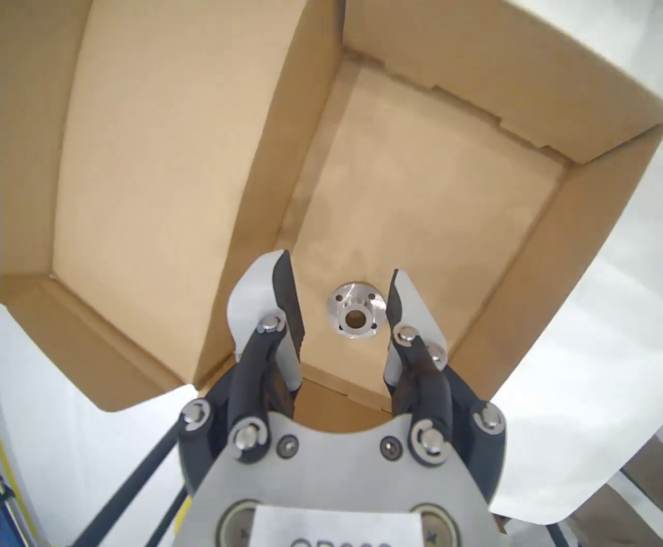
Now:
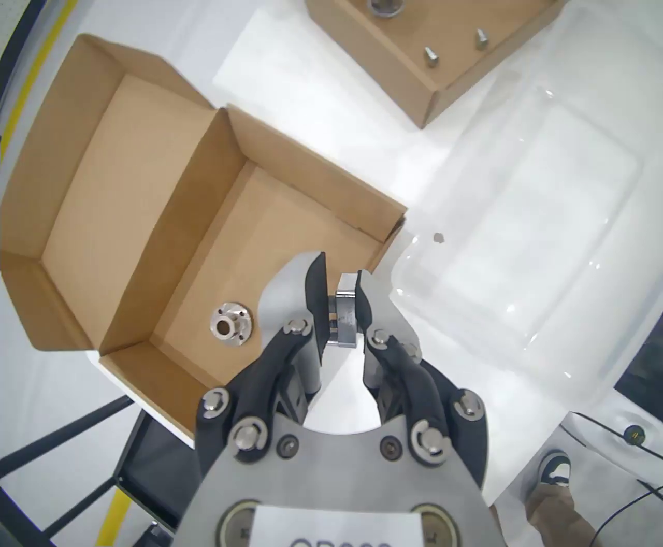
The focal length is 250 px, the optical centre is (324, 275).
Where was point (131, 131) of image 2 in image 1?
[151, 29]
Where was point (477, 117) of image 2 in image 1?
out of view
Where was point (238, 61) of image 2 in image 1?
out of view
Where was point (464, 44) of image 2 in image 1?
out of view
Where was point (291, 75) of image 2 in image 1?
out of view
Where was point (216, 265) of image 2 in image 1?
[320, 234]
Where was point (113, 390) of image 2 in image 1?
hidden
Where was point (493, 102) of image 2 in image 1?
out of view
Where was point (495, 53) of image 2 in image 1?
out of view
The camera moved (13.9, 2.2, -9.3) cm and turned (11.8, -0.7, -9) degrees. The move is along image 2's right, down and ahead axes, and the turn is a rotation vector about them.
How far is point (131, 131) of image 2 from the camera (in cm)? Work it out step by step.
Same point in image 1: (151, 29)
Lens distortion: too large to triangulate
Depth ≈ 28.1 cm
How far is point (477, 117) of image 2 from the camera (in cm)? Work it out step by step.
Same point in image 1: out of view, so can't triangulate
Depth ≈ 26.8 cm
